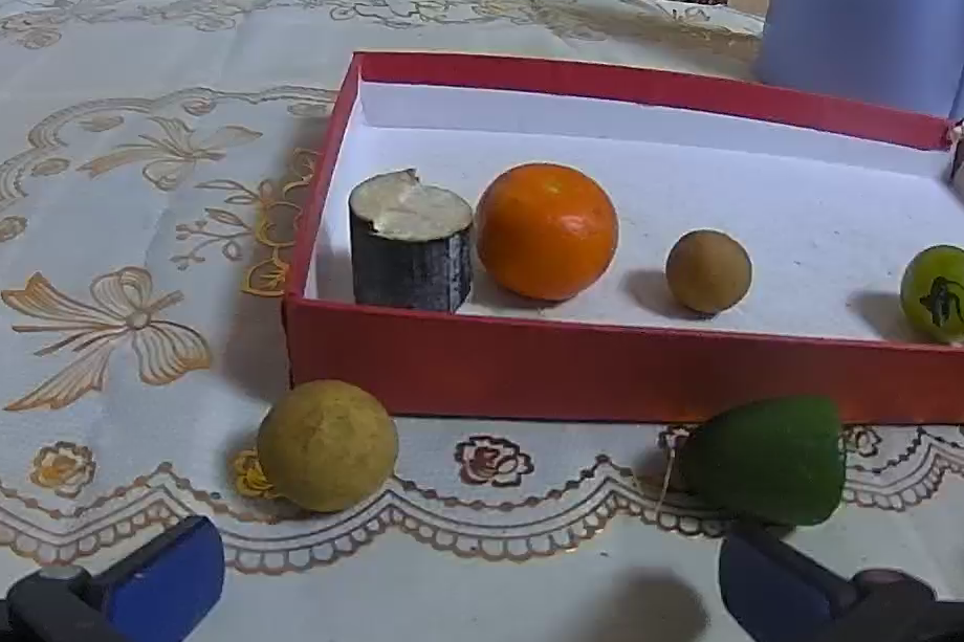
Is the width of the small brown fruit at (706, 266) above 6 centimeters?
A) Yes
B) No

B

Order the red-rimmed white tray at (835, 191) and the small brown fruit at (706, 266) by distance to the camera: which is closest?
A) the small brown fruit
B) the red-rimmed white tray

A

